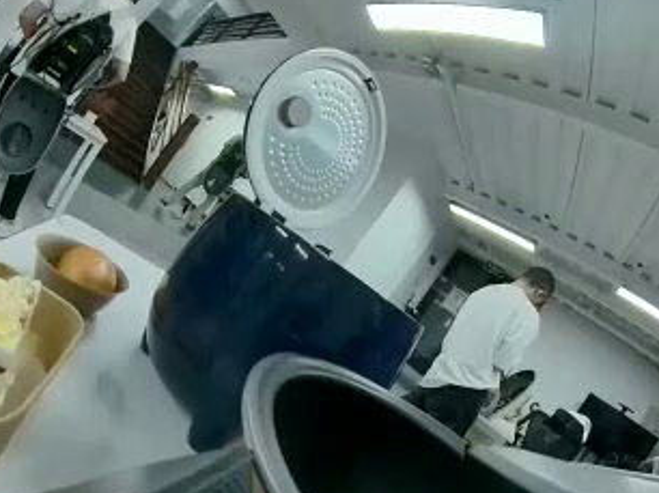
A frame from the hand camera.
I'm wondering whether the white shirt is less wide than 2 feet. Return a boolean.
True

depth from camera for the white shirt
Answer in a sentence.
Measured from the camera, the white shirt is 4 feet away.

